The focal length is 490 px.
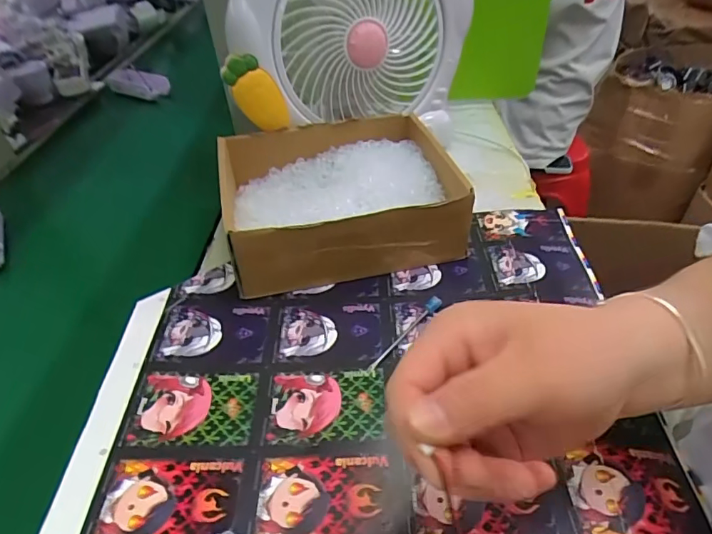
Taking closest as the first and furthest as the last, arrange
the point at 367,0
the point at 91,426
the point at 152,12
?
the point at 91,426
the point at 367,0
the point at 152,12

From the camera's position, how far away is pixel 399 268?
0.434m

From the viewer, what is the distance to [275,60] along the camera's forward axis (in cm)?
48.9

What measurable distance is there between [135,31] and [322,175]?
2.364ft

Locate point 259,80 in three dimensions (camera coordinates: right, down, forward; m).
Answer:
(-0.094, -0.182, 0.474)

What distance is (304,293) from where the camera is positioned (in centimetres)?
42.1

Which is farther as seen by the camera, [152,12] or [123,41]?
[152,12]

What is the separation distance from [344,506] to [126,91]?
731 millimetres

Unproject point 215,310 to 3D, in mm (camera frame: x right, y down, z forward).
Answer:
(-117, 36, 404)

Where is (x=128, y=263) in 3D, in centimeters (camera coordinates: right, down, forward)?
(-38.7, -0.7, 82.6)

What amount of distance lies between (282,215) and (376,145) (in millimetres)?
136

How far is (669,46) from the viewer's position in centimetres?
150.5

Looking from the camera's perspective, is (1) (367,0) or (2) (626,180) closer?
(1) (367,0)

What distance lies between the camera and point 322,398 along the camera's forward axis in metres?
0.341

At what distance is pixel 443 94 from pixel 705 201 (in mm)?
984

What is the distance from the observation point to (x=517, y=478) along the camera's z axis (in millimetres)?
180

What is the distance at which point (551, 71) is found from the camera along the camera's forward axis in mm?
934

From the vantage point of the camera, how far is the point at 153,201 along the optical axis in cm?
81.7

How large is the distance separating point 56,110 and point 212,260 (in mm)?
438

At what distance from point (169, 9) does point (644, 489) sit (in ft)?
3.734

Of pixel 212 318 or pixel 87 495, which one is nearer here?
pixel 87 495

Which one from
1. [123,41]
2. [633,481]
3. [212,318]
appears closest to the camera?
[633,481]

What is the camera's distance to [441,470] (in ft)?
0.577
